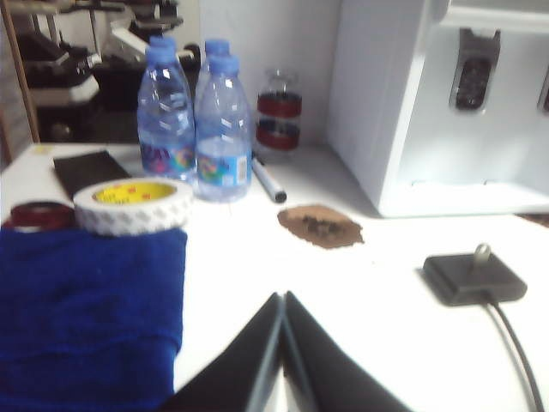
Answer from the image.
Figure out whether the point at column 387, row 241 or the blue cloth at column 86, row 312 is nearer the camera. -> the blue cloth at column 86, row 312
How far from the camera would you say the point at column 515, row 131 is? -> roughly 47.1 cm
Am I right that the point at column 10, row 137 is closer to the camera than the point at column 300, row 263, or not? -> no
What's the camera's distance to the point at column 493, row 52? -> roughly 37.6 cm
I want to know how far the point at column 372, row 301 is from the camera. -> roughly 34.5 cm
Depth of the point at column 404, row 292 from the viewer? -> roughly 35.5 cm
